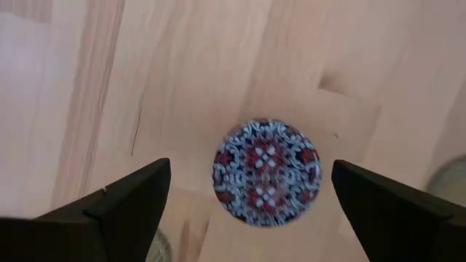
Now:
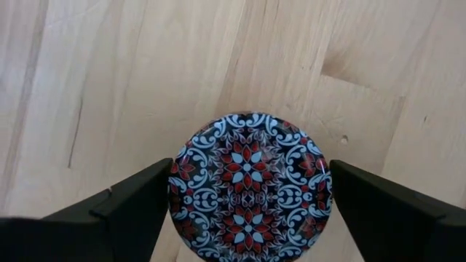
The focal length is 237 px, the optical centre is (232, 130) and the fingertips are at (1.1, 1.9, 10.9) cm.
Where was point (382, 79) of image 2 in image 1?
[365, 92]
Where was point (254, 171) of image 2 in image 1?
[270, 159]
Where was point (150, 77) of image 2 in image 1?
[191, 89]
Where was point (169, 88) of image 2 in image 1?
[204, 97]
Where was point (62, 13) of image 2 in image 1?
[128, 42]
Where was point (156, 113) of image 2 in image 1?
[195, 115]
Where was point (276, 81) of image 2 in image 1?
[284, 93]
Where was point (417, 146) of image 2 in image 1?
[390, 142]
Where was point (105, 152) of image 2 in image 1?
[158, 143]
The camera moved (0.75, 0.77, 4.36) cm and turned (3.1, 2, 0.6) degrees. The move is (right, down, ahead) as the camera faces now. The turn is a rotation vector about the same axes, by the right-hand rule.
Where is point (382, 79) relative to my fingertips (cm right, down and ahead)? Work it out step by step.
Same point in image 1: (365, 92)
Lens distortion: small
Corrected for the turn = (365, 92) rotated by (-3.1, -2, -0.6) degrees = (353, 104)
Disparity in x = 353 - 382 = -29 px
Pixels from centre = 353 - 232 = 121 px
Depth = (focal length * move right - pixels from centre * move ahead) / disparity = (237 * 0.75 - 121 * 4.36) / (-29) = (177.75 - 527.56) / (-29) = -349.81 / (-29) = 12.1 cm
Right of the camera = (x - centre x) * depth / focal length = (382 - 232) * 12.1 / 237 = 7.7 cm
Down from the camera = (y - centre y) * depth / focal length = (79 - 130) * 12.1 / 237 = -2.6 cm
From the fingertips = (right, down, depth) - fingertips = (7.7, -2.6, 12.1) - (1.1, 1.9, 10.9) = (6.6, -4.5, 1.2) cm
Between the fingers? no
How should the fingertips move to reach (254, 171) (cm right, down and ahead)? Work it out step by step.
Same point in image 1: (270, 159)
Lens distortion: small
Corrected for the turn = (270, 159) rotated by (-3.1, -2, -0.6) degrees = (262, 172)
Disparity in x = 262 - 254 = 8 px, too small to triangulate
Estimated depth: about 8.2 cm
Right of the camera = (x - centre x) * depth / focal length = (254 - 232) * 8.2 / 237 = 0.8 cm
Down from the camera = (y - centre y) * depth / focal length = (171 - 130) * 8.2 / 237 = 1.4 cm
From the fingertips = (right, down, depth) - fingertips = (0.8, 1.4, 8.2) - (1.1, 1.9, 10.9) = (-0.3, -0.5, -2.7) cm
Between the fingers? maybe
